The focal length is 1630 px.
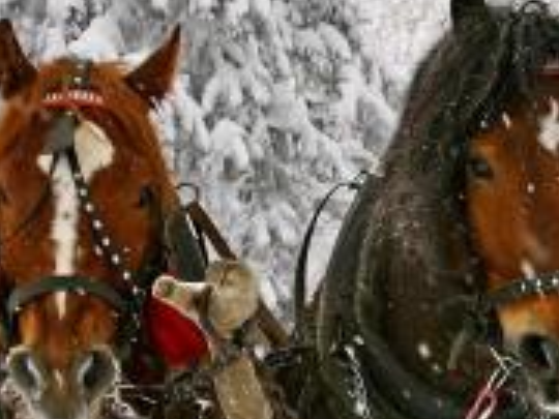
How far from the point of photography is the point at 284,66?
56.3 feet

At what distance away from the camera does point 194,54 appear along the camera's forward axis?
1683 cm

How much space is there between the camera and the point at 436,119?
4074mm

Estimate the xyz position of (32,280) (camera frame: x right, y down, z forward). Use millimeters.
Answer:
(-585, 169, 3911)

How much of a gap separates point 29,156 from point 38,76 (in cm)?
33

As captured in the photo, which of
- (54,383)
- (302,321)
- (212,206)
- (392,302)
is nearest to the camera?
(54,383)

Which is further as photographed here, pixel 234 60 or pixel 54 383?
pixel 234 60

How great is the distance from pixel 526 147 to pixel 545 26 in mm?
406

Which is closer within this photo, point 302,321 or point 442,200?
point 442,200

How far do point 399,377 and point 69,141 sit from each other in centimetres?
109

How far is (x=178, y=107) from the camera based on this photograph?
15674 mm

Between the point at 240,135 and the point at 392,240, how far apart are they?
12.0 meters

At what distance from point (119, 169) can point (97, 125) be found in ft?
0.41

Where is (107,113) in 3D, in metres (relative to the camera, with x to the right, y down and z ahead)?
(-0.45, -0.25, 4.26)

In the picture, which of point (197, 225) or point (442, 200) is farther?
point (197, 225)

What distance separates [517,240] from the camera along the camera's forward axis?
3785 millimetres

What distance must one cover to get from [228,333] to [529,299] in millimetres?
993

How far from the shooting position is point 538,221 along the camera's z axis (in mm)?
3772

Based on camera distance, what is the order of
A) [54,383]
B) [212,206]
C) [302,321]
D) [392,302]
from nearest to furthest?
[54,383]
[392,302]
[302,321]
[212,206]

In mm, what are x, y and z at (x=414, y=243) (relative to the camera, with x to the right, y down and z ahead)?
(347, 88, 4169)

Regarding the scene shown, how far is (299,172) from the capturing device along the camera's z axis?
17809 millimetres

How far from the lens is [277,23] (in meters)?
17.0

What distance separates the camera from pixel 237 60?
16900 millimetres
